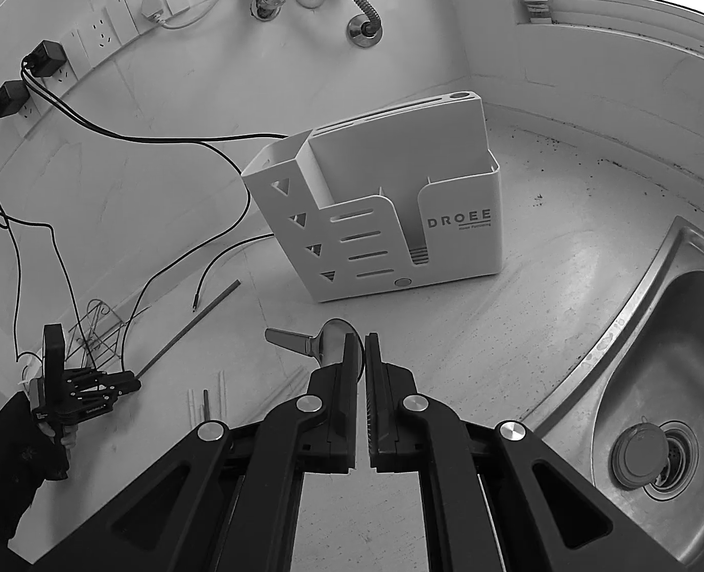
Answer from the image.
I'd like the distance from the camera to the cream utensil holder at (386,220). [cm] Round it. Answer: approx. 26 cm
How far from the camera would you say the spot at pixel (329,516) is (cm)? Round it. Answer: approx. 19 cm
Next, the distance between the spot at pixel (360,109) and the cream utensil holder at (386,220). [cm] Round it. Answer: approx. 34 cm
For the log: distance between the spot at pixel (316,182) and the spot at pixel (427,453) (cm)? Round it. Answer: approx. 24 cm
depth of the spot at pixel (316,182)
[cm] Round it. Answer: approx. 26 cm
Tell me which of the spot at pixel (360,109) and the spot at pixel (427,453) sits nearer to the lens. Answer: the spot at pixel (427,453)
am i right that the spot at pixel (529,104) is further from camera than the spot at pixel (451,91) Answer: no
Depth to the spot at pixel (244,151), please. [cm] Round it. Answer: approx. 45 cm
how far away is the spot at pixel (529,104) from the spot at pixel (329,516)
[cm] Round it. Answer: approx. 67 cm
